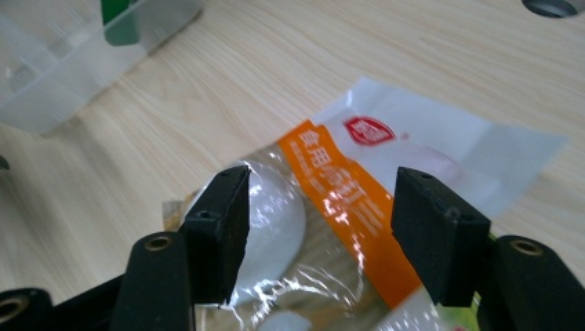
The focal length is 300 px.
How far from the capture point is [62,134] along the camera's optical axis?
0.290 metres

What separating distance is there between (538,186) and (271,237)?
0.171 m

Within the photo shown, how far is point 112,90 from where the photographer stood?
30.2 cm

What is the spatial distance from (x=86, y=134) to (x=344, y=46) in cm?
25.5

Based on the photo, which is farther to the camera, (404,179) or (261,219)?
(261,219)

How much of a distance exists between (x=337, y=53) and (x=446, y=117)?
0.128 metres

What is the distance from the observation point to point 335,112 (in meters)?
0.237

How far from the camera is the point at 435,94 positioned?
0.750 ft

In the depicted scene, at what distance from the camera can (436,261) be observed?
74 millimetres

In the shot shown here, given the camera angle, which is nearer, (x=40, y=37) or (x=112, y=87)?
(x=112, y=87)

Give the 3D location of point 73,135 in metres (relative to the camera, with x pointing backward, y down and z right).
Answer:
(-0.286, -0.029, -0.210)

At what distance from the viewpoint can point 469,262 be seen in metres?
0.069

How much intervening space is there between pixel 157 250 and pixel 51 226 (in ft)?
0.837

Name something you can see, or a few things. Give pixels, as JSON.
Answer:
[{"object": "box", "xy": [62, 55]}]

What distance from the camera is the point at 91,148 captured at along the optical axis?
276 millimetres

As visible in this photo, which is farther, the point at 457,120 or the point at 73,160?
the point at 73,160

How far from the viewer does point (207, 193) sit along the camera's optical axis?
0.082 meters

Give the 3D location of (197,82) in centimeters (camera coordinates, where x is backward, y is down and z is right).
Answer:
(-28.3, -7.9, -8.9)
